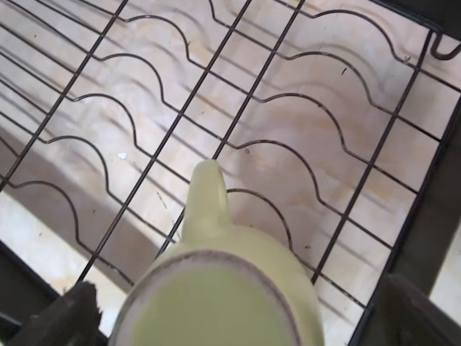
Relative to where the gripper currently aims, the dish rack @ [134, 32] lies 8.6 cm to the left and 5.1 cm up.
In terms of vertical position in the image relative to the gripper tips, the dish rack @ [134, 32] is further up.
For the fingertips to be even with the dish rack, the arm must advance 19.2 cm.
